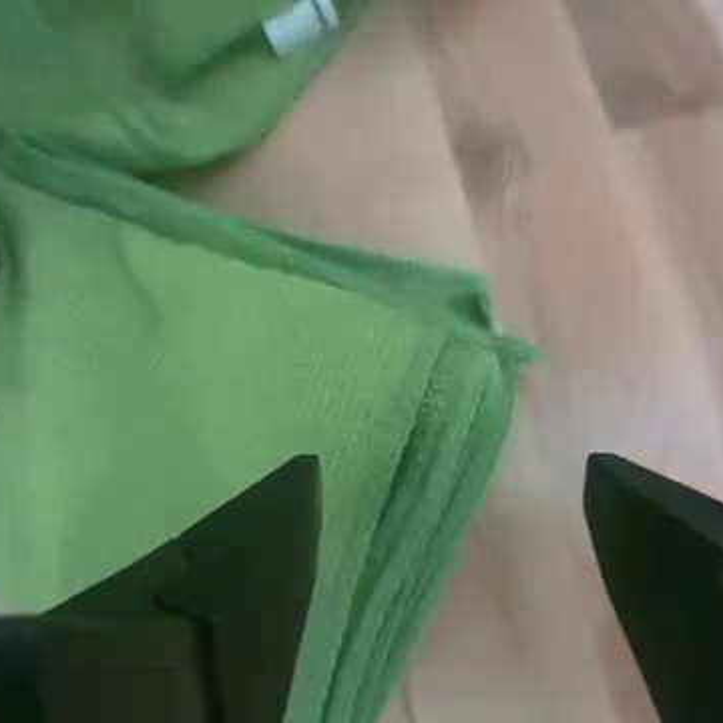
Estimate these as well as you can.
(1) For the gripper to line up with the white tag, what vertical move in the tool frame is needed?
[A] 79 mm up
[B] 79 mm down
Solution: A
(2) In the direction the gripper is pointing, how far off is the white tag?
[A] 55 mm
[B] 159 mm
[C] 112 mm
[D] 78 mm
Solution: C
(3) Lateral shift needed to align the end effector with the green towel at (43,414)?
[A] 92 mm to the right
[B] 92 mm to the left
Solution: B
(4) Relative to the hand, does the white tag fall on the left or right?
[A] right
[B] left
Solution: B
(5) I'd like the distance from the camera to the green towel.
[A] 261 mm
[B] 152 mm
Solution: B
